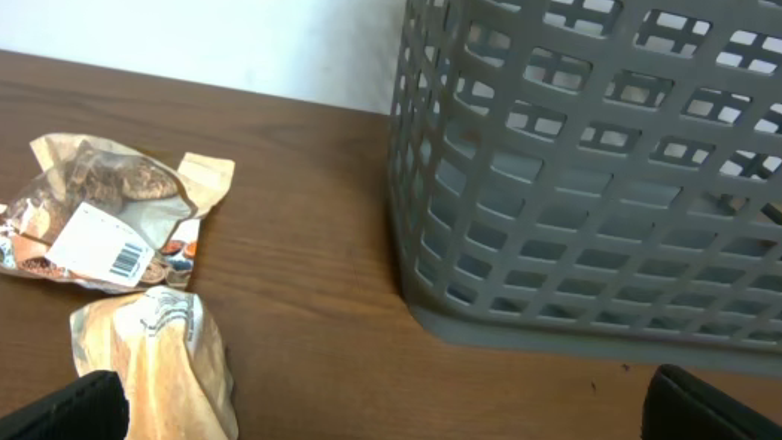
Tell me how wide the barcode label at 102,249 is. The barcode label at 102,249 measures 49 mm across.
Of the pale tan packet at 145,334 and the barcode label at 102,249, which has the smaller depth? Looking at the pale tan packet at 145,334 and the barcode label at 102,249, the camera sits closer to the pale tan packet.
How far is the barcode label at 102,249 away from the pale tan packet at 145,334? In the real scene, the barcode label at 102,249 and the pale tan packet at 145,334 are separated by 83 mm, point to point.
